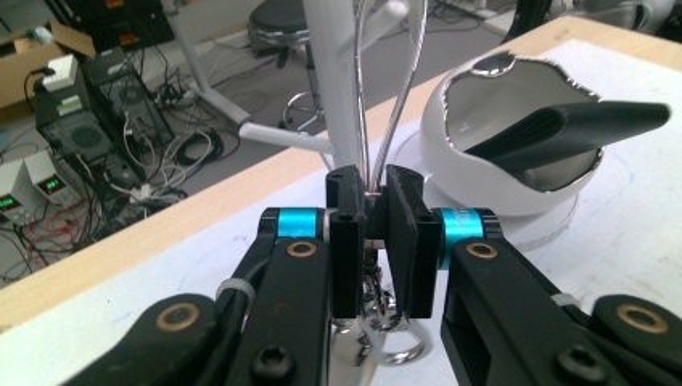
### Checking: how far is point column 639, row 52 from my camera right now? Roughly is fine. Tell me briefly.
47 centimetres or so.

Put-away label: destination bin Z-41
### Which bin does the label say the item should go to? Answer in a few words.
Bin Z-41

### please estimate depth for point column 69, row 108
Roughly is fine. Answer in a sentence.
The depth is 112 centimetres.

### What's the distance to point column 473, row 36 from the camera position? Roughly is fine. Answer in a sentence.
The camera is 197 centimetres from point column 473, row 36.

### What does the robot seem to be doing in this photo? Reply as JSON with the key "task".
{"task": "holding a shiny metal wire-like item above a white table"}

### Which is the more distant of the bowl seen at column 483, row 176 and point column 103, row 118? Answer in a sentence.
Point column 103, row 118 is the more distant one.

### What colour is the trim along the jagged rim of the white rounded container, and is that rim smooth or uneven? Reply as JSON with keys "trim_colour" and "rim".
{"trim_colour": "silver", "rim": "uneven"}

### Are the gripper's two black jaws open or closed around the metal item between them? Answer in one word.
Closed

